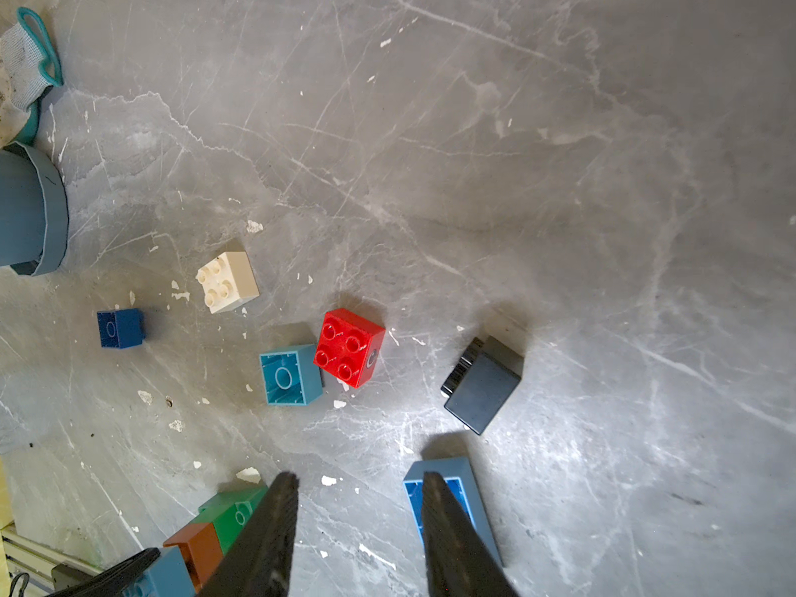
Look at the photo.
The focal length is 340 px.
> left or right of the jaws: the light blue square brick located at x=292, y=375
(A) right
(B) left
B
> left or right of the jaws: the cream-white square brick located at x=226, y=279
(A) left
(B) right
A
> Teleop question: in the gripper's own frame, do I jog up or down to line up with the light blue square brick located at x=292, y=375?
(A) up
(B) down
B
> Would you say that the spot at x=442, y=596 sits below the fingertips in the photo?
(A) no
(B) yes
B
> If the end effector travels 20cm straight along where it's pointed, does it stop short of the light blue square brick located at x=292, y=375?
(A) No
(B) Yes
A
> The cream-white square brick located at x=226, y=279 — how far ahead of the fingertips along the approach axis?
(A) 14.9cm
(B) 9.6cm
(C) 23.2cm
A
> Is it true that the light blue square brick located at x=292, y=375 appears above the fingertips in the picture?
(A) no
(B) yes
B
